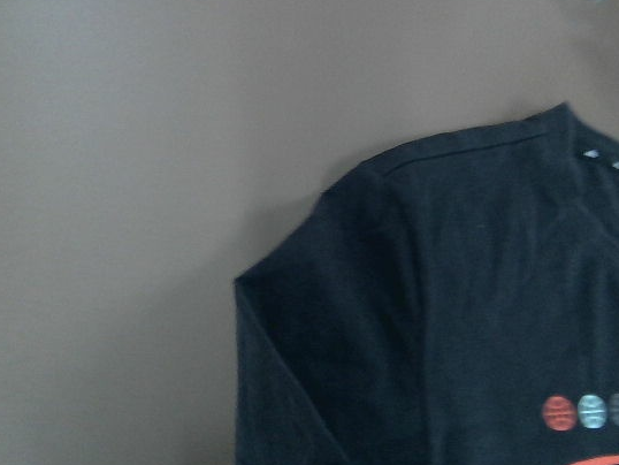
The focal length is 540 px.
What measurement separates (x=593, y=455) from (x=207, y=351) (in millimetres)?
193

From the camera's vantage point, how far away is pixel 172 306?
0.683 ft

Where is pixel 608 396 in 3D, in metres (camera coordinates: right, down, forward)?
(0.149, 0.082, 0.267)

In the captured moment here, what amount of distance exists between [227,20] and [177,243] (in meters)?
0.11

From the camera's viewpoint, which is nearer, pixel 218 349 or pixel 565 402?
pixel 218 349

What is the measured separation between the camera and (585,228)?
0.29 meters

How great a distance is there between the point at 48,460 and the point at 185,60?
169mm

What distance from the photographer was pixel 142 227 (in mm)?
214

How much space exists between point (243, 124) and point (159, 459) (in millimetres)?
140

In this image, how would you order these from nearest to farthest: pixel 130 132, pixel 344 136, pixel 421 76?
1. pixel 130 132
2. pixel 344 136
3. pixel 421 76

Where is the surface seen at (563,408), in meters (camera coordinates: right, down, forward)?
(0.124, 0.086, 0.260)

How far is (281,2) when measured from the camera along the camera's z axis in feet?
0.85

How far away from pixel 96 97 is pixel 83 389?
0.12 meters

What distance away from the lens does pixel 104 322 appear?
201mm

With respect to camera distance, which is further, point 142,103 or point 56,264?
point 142,103

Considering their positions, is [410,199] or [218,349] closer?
[218,349]

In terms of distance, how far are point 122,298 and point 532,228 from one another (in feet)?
0.67

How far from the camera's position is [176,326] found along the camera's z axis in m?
0.21

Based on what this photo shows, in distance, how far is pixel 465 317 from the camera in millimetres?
258

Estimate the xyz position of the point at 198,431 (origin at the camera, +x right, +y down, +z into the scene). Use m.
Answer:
(-0.042, 0.075, 0.200)

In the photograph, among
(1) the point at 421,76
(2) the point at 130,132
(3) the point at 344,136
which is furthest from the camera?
(1) the point at 421,76

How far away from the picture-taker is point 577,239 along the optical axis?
11.31 inches

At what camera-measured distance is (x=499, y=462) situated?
242 millimetres
